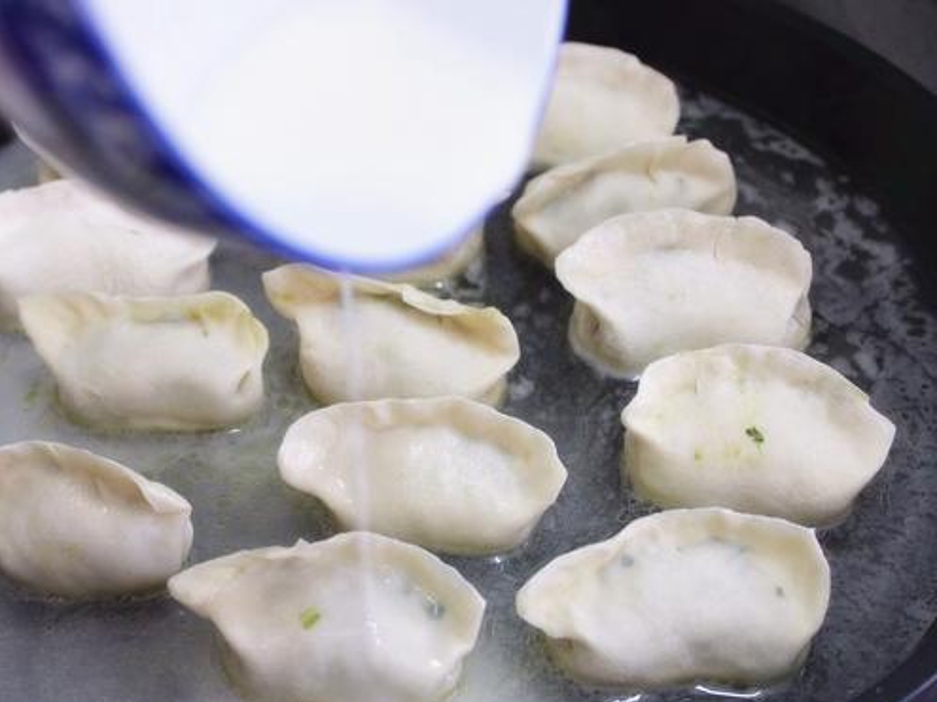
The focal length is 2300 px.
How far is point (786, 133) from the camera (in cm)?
69.7
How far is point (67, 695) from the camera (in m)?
0.555
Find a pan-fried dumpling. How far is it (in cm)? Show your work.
Pixel: (337, 623)
Edge pixels: (171, 593), (474, 638)
Size in pixels = √((474 − 171)² + (638 − 593)²) = 306 px
True size ≈ 7.3 cm
Distance = focal length × true size ÷ size in pixels = 2300 × 7.3 ÷ 306 = 54.9 cm
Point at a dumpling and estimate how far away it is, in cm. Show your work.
Pixel: (684, 600)
Edge pixels: (521, 615), (828, 585)
Size in pixels = √((828 − 521)² + (615 − 585)²) = 308 px
True size ≈ 7.3 cm
Distance = focal length × true size ÷ size in pixels = 2300 × 7.3 ÷ 308 = 54.5 cm
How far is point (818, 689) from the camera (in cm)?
55.0
